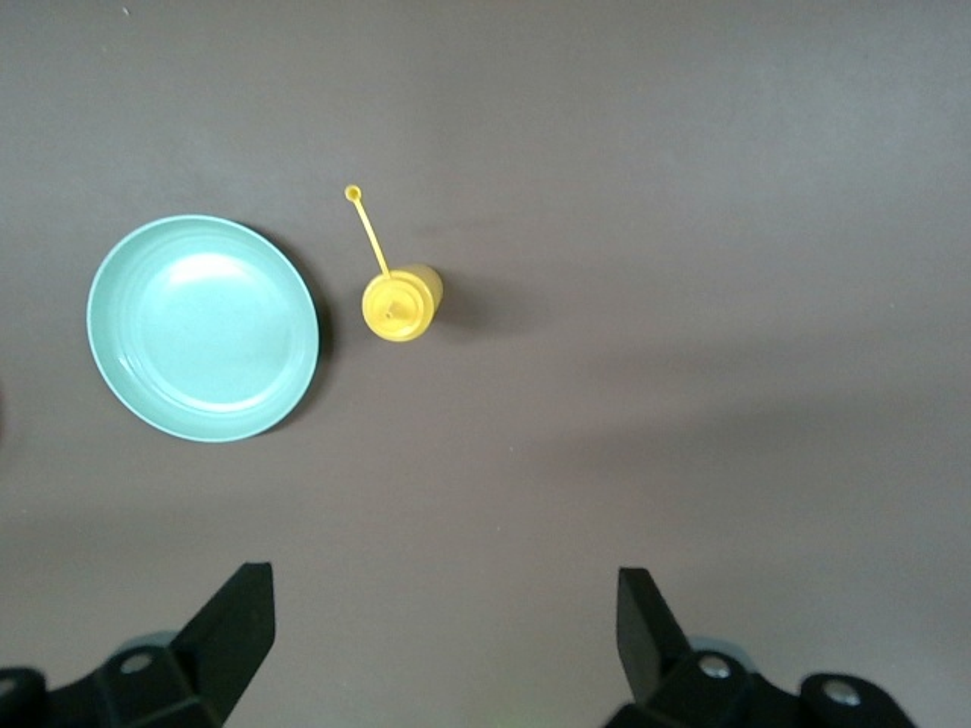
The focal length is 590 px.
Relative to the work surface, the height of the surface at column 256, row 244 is two centimetres.
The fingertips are thirty-eight centimetres off the work surface.
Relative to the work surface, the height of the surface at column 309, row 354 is two centimetres.
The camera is fifty-three centimetres above the work surface.
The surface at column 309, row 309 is two centimetres above the work surface.
